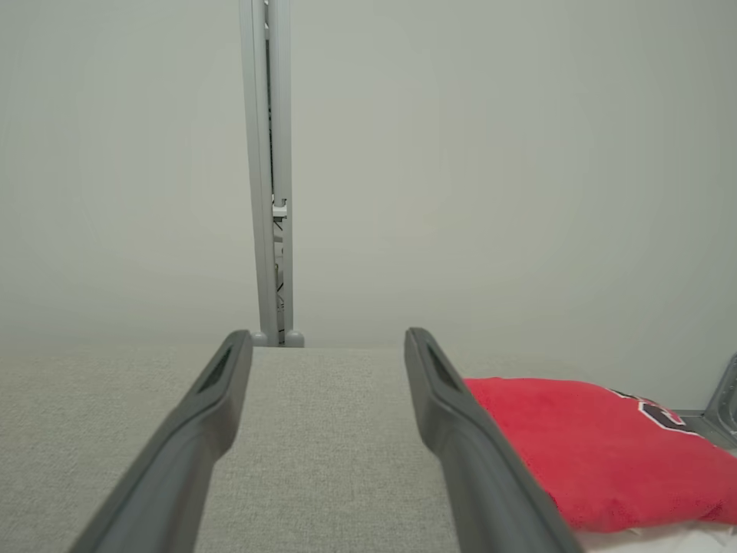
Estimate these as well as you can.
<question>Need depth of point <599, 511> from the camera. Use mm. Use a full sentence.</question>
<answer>The distance from the camera to point <599, 511> is 218 millimetres.</answer>
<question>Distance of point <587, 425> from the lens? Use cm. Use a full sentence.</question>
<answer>The distance from the camera to point <587, 425> is 28.8 centimetres.</answer>
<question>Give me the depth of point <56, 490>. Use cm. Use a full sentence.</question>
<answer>Measured from the camera, point <56, 490> is 23.2 centimetres away.</answer>
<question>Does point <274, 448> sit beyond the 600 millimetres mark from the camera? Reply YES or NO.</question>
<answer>NO</answer>
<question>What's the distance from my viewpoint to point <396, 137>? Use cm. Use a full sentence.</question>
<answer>The distance between the lens and point <396, 137> is 62.4 centimetres.</answer>
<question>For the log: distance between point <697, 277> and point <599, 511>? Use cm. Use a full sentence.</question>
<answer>The real-world distance between point <697, 277> and point <599, 511> is approximately 71.3 centimetres.</answer>
